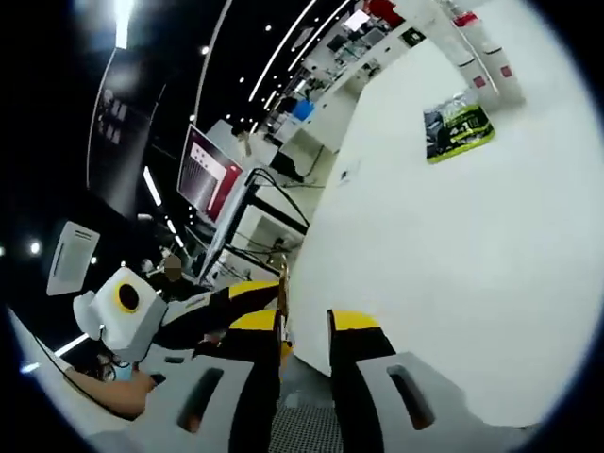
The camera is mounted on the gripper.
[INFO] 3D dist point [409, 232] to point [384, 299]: 84mm
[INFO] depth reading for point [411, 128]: 313mm
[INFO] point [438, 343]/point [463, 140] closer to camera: Point [438, 343]
